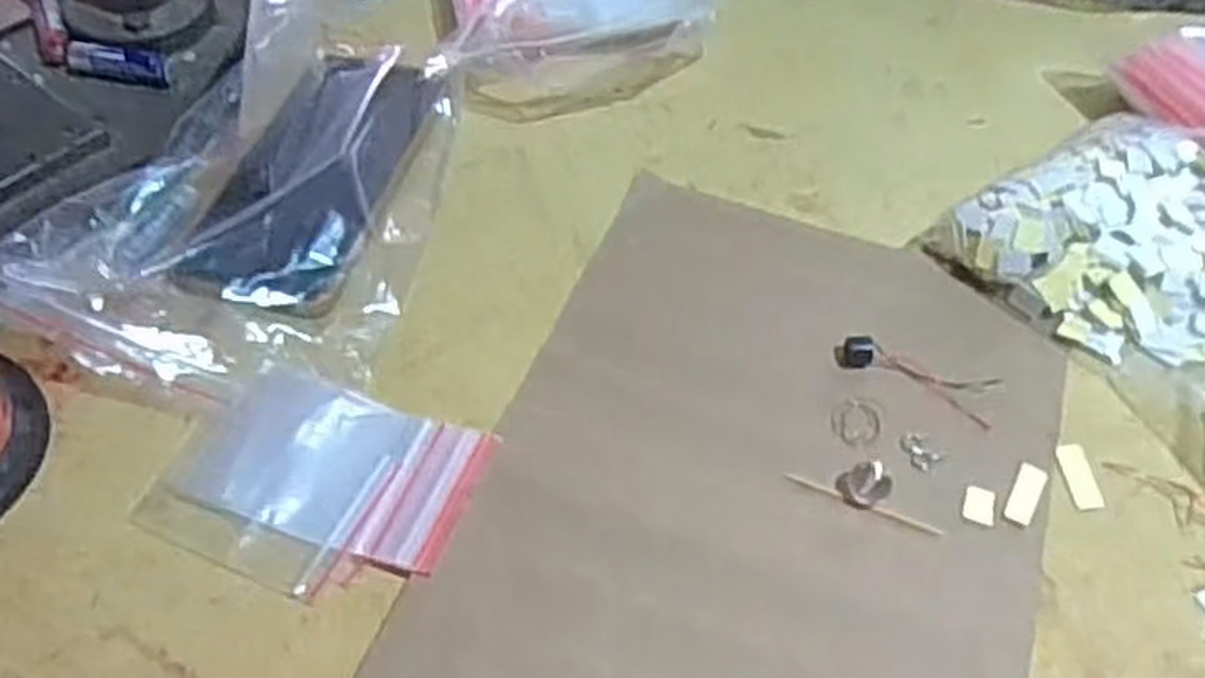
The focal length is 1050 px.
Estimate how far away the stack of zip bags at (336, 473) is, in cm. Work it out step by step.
Edges: (195, 428), (446, 541)
Physical size: about 10.1 cm
Apparent size = sqrt((446 - 195)^2 + (541 - 428)^2) = 275 px
Distance = focal length * physical size / apparent size = 1050 * 10.1 / 275 = 38.6 cm
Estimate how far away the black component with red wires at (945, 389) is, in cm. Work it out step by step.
Edges: (836, 345), (980, 392)
Physical size: about 6.2 cm
Apparent size = sqrt((980 - 836)^2 + (392 - 345)^2) = 151 px
Distance = focal length * physical size / apparent size = 1050 * 6.2 / 151 = 43.1 cm
